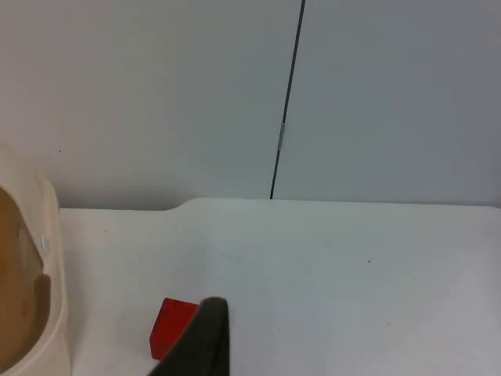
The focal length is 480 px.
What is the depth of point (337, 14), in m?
0.518
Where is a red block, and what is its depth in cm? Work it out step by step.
Pixel: (176, 313)
Edges: (153, 357), (181, 301)
Apparent size = sqrt((181 - 153)^2 + (357 - 301)^2) = 63 px
True size ≈ 6.9 cm
Depth = focal length * true size / apparent size = 480 * 6.9 / 63 = 52.6 cm
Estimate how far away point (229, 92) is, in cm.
58.4
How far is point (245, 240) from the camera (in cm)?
66.8
